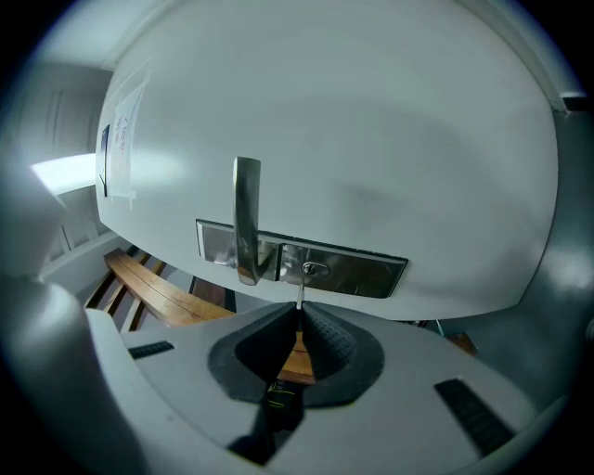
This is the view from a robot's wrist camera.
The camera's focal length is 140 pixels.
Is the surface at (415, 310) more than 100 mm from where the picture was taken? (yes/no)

Yes.

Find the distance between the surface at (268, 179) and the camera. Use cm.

17.3

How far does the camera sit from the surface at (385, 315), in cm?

22.0

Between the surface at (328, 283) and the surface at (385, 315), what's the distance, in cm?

14.6

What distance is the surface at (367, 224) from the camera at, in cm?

17.3

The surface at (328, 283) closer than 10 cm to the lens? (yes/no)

No.

